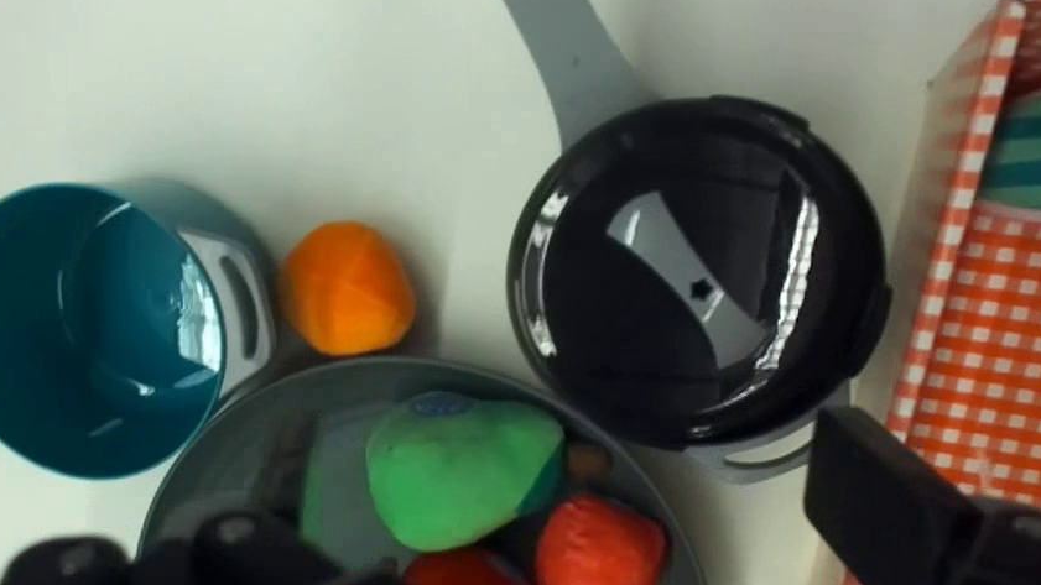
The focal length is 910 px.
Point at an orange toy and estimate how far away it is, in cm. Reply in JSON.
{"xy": [348, 288], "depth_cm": 35.5}
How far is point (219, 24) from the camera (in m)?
0.39
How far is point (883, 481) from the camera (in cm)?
13.7
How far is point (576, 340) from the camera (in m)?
0.30
